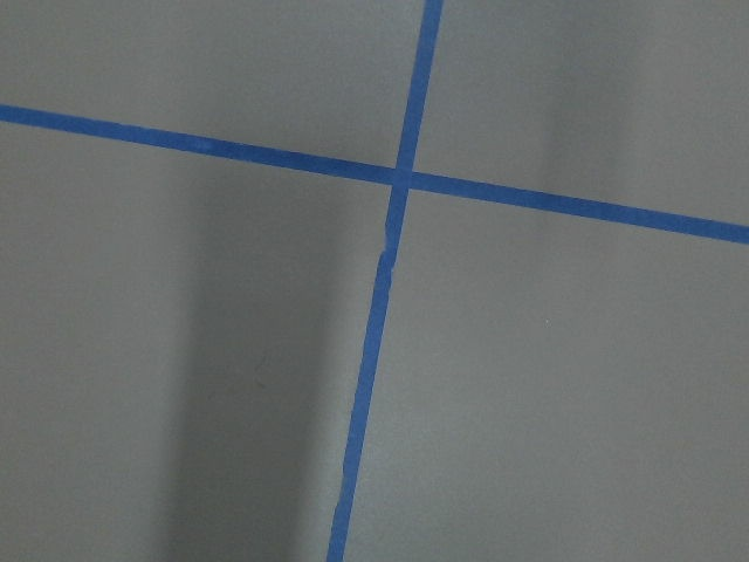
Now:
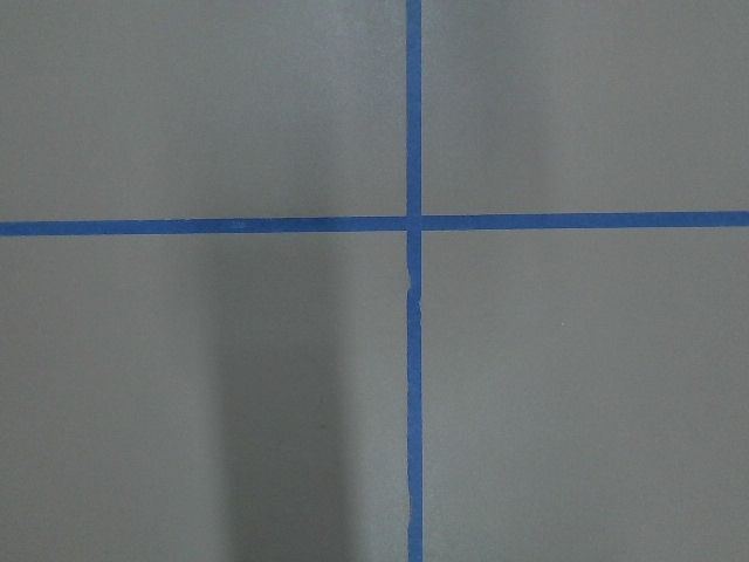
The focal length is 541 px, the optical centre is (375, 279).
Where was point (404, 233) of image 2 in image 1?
[388, 188]
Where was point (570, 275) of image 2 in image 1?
[566, 269]
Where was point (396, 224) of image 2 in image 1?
[381, 175]
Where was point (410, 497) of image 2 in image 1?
[343, 477]
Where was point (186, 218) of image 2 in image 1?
[146, 126]
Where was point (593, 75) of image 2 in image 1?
[641, 43]
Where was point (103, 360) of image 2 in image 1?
[32, 269]
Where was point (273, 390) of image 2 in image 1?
[213, 336]
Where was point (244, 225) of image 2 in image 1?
[210, 145]
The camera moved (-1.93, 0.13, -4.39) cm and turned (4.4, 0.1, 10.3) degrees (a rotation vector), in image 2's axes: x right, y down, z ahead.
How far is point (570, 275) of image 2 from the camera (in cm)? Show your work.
Match in image 1: (566, 269)
Lens distortion: small
Without the rotation = (566, 269) rotated by (-4.4, -0.1, -10.3) degrees = (564, 276)
Parallax in x = 564 - 570 = -6 px, too small to triangulate
Estimated depth ≈ 36.2 cm
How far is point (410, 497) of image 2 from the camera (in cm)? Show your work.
Match in image 1: (343, 477)
Lens distortion: small
Without the rotation = (343, 477) rotated by (-4.4, -0.1, -10.3) degrees = (382, 528)
Parallax in y = 528 - 497 = 31 px
Pixels from centre = 528 - 279 = 249 px
Depth = (focal length × move down - pixels from centre × move ahead) / parallax = (541 × 0.13 - 249 × (-4.39)) / 31 = (70.33 - (-1093.11)) / 31 = 1163.44 / 31 = 37.5 cm
